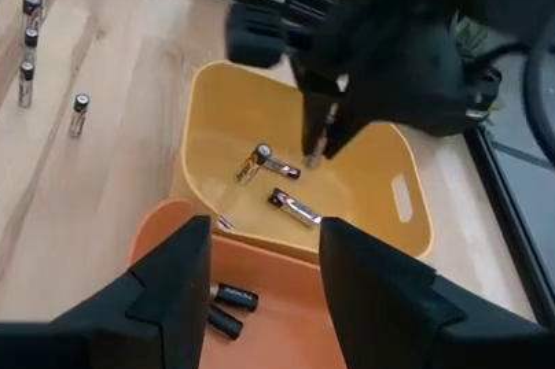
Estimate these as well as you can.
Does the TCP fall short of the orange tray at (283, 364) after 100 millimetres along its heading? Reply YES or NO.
YES
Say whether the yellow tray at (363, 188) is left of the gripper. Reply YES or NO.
NO
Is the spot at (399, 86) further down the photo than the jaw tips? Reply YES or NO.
NO.
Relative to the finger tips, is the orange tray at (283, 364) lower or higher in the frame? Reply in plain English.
The orange tray at (283, 364) is lower in the frame.
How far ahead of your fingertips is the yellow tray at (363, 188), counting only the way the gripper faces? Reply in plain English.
283 millimetres.
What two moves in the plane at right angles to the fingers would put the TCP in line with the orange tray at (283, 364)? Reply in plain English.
Slide 29 millimetres right and 188 millimetres down.
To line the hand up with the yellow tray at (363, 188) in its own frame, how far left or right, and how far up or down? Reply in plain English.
Go 117 millimetres right and 119 millimetres down.
